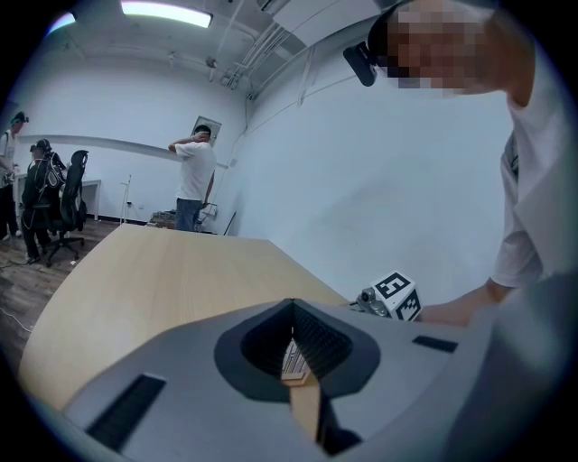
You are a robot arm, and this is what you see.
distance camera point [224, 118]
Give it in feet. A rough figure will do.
6 ft
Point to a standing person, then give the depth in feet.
[191, 177], 4 ft
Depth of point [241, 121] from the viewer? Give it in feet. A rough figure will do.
7 ft
